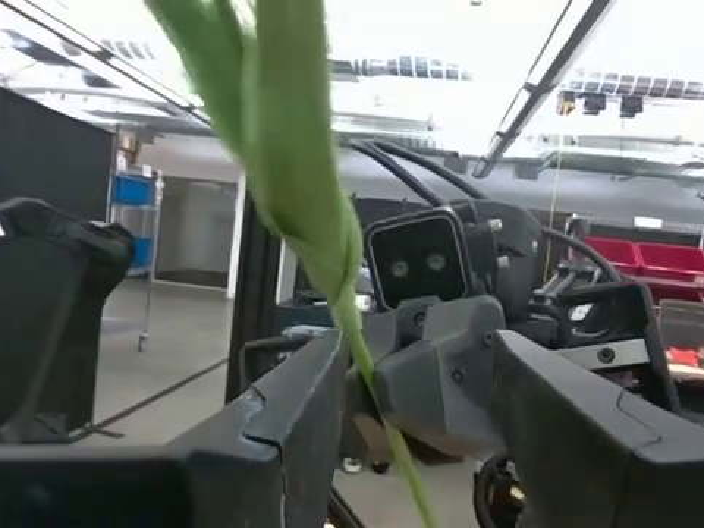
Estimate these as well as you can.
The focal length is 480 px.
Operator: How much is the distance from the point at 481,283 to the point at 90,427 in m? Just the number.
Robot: 3.34
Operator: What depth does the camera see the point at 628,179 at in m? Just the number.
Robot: 4.52
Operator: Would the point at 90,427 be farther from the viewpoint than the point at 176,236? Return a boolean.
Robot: False
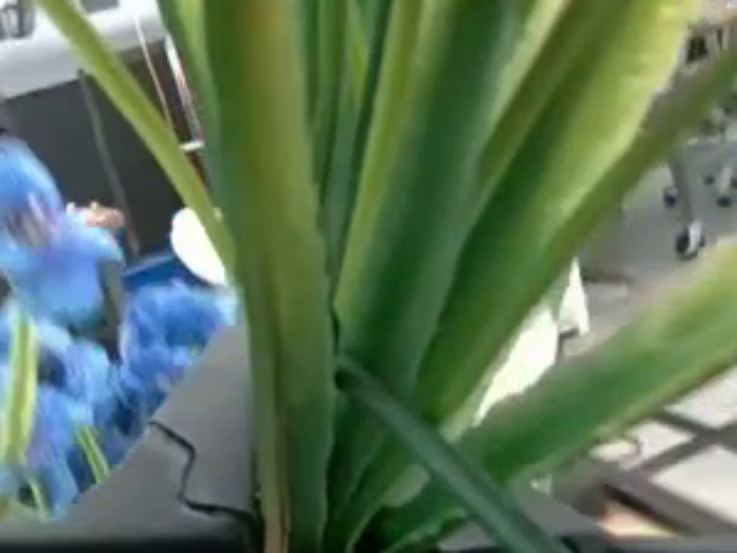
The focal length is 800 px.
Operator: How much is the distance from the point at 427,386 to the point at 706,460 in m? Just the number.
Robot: 2.43
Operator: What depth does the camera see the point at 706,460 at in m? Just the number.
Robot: 2.32
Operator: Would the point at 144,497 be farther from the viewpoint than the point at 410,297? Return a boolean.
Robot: False
